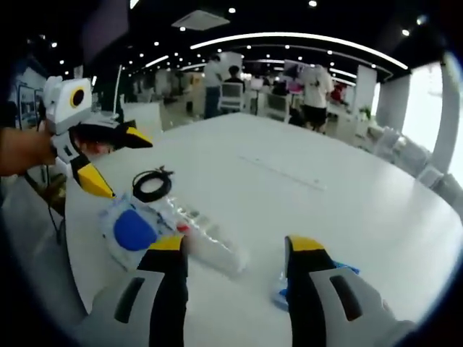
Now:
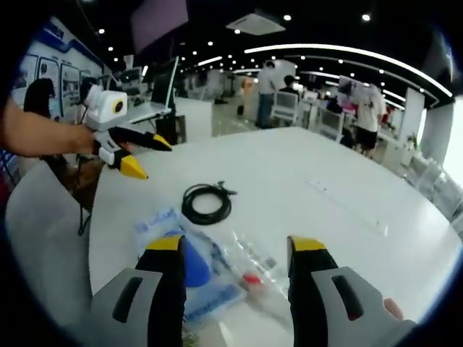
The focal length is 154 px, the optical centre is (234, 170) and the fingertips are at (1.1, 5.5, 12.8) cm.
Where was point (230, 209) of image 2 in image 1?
[171, 186]
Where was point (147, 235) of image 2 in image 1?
[109, 218]
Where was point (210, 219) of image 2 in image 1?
[154, 196]
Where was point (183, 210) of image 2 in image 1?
[133, 193]
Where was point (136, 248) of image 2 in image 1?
[101, 231]
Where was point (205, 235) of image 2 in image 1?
[151, 207]
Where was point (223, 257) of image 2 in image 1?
[165, 221]
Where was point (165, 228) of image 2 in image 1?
[121, 209]
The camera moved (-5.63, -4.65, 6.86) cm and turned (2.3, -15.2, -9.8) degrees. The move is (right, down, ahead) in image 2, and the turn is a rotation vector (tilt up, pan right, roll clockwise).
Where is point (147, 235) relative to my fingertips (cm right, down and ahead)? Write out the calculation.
Same point in image 1: (109, 218)
Lens distortion: too large to triangulate
Estimated depth ≈ 22.8 cm
Right of the camera ≈ -15.7 cm
Down from the camera ≈ 11.7 cm
From the fingertips = (right, down, depth) − fingertips = (-15.7, 11.7, 22.8) − (1.1, 5.5, 12.8) = (-16.8, 6.2, 10.0) cm
Between the fingers? no
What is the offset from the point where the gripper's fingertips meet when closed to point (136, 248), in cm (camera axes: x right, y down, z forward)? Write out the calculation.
Same point in image 1: (101, 231)
Lens distortion: too large to triangulate
Estimated depth ≈ 20.7 cm
Right of the camera ≈ -17.5 cm
Down from the camera ≈ 13.9 cm
From the fingertips = (right, down, depth) − fingertips = (-17.5, 13.9, 20.7) − (1.1, 5.5, 12.8) = (-18.6, 8.4, 7.9) cm
Between the fingers? no
